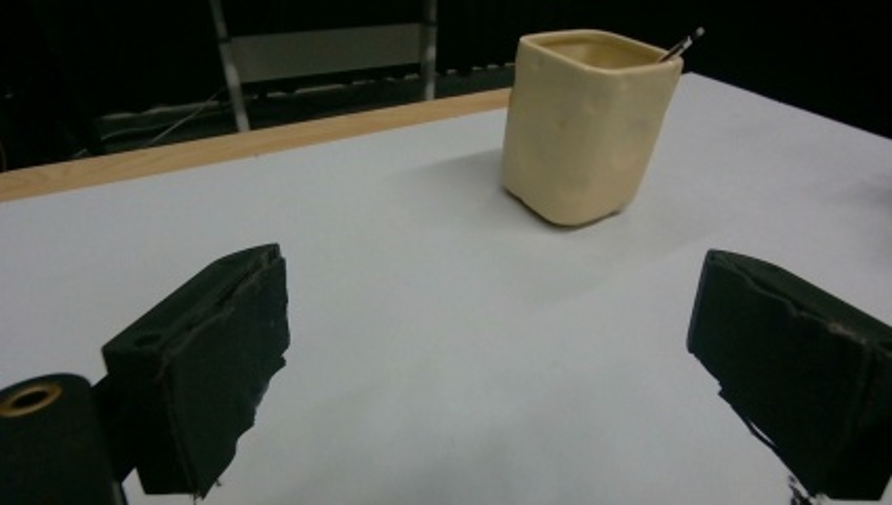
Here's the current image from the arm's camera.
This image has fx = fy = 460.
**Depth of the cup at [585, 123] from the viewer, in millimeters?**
approximately 268 millimeters

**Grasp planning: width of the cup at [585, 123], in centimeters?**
approximately 9.8 centimeters

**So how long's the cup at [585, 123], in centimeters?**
approximately 14.2 centimeters

